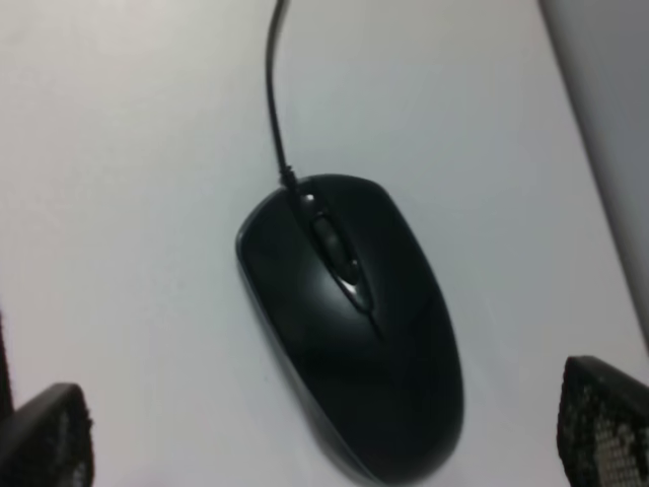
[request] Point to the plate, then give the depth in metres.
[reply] No plate in view, so I can't say.
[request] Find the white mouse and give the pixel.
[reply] I'd need a view that shows the white mouse, and this one doesn't.
[request] Locate the mouse and estimate the distance from the camera (metres).
[reply] <350, 325>, 0.195 meters
